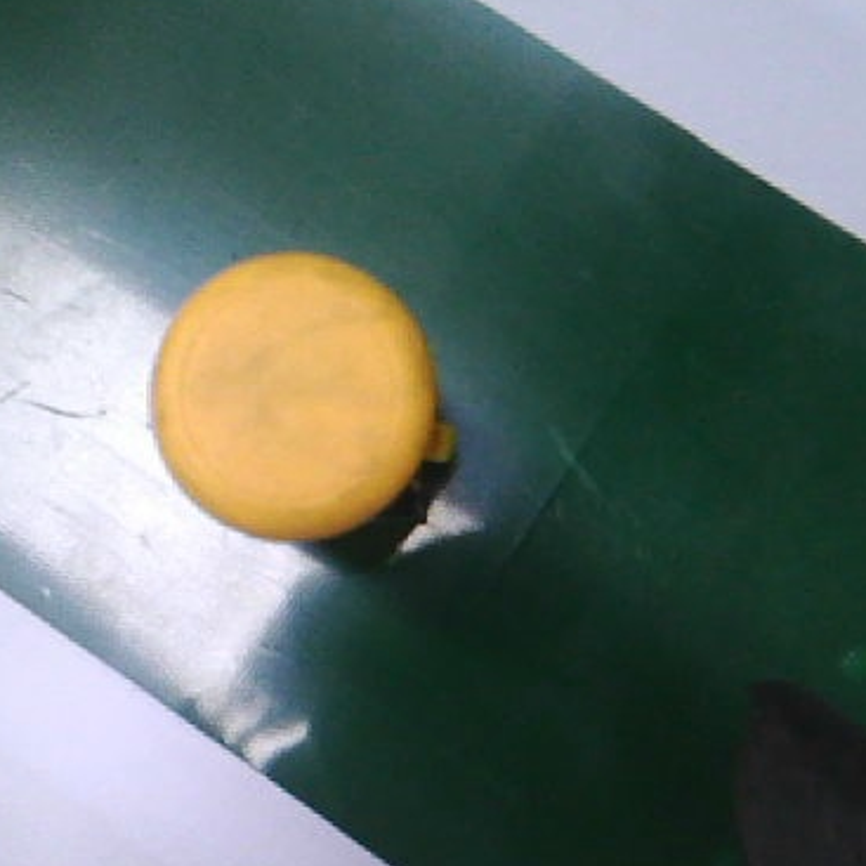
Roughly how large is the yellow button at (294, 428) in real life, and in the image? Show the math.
Real span ≈ 3.3 cm
Endpoints: (294, 253), (294, 539)
Apparent span = 539 − 253 = 286 px
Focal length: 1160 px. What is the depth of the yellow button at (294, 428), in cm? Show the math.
Depth = focal length × real span / apparent span = 1160 × 3.3 / 286 = 13.4 cm
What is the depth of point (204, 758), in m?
0.292
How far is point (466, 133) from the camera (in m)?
0.226
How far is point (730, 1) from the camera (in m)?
0.296
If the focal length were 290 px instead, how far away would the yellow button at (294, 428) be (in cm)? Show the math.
Depth = focal length × real span / apparent span = 290 × 3.3 / 286 = 3.3 cm
